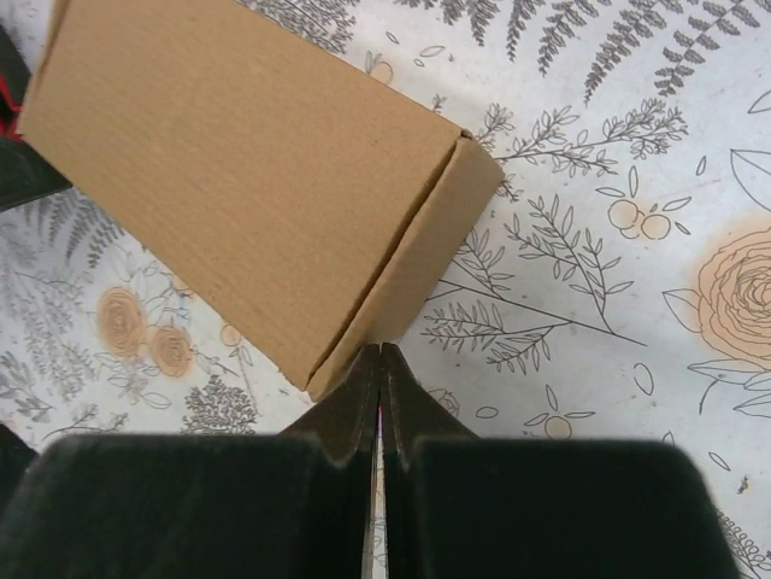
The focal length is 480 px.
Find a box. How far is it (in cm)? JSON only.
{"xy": [311, 199], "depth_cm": 14.2}
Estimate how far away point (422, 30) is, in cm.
17.8
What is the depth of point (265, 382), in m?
0.22
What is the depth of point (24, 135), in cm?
19.7
